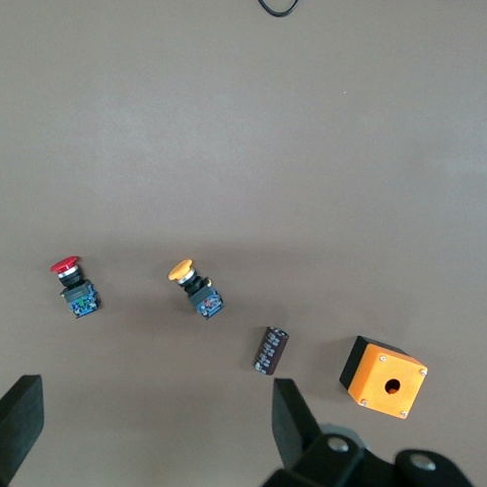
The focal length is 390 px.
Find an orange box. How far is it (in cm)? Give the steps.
Location: (383, 377)
Opposite edges: (369, 408), (394, 348)
Size in the image = sqrt((394 - 369)^2 + (408 - 348)^2) = 65 px
True size ≈ 8.7 cm
Depth = focal length * true size / size in the image = 390 * 8.7 / 65 = 52.2 cm
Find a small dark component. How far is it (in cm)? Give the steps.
Location: (270, 350)
Opposite edges: (261, 373), (279, 328)
Size in the image = sqrt((279 - 261)^2 + (373 - 328)^2) = 48 px
True size ≈ 6.7 cm
Depth = focal length * true size / size in the image = 390 * 6.7 / 48 = 54.4 cm
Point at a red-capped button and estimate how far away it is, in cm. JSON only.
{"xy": [73, 286], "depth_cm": 52.7}
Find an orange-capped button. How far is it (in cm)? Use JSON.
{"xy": [197, 286], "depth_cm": 52.7}
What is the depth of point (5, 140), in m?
0.517
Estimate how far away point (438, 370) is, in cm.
57.8
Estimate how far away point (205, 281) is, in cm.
53.3
